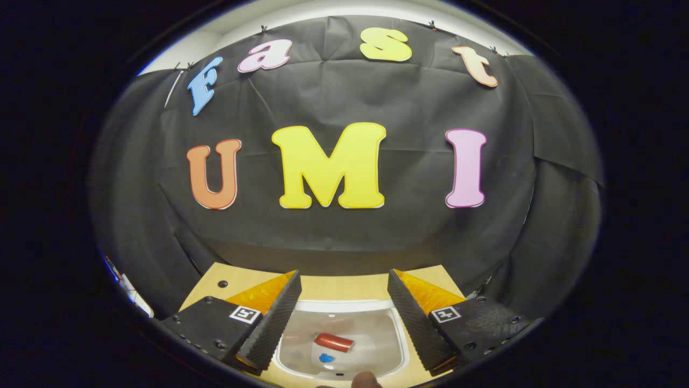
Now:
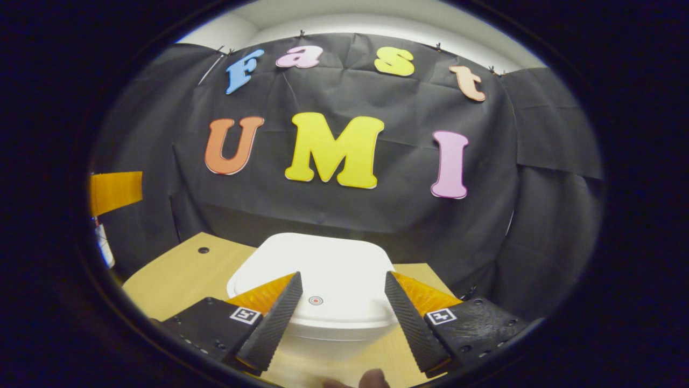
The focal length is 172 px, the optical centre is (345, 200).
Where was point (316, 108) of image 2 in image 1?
[297, 120]
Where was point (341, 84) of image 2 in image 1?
[322, 82]
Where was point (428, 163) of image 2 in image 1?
[442, 170]
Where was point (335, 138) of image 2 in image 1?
[327, 155]
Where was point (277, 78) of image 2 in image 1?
[243, 88]
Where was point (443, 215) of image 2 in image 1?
[458, 221]
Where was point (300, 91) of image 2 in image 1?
[273, 100]
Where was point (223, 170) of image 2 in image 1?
[215, 204]
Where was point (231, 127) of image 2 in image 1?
[208, 155]
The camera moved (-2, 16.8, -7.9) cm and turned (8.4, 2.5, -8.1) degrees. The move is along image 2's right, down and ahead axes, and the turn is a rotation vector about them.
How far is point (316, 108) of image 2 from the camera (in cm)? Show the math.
Match in image 1: (297, 120)
Lens distortion: too large to triangulate
Estimated depth ≈ 57.7 cm
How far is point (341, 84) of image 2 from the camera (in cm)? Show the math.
Match in image 1: (322, 82)
Lens distortion: too large to triangulate
Estimated depth ≈ 56.3 cm
